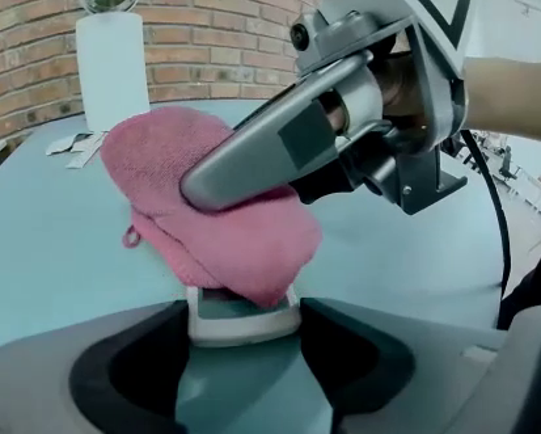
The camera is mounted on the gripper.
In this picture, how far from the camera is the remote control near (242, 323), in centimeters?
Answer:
7 cm
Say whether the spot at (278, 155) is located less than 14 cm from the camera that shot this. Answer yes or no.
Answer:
Yes
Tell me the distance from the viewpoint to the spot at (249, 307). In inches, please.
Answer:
4 in
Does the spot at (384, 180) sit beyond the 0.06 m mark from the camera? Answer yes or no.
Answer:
Yes
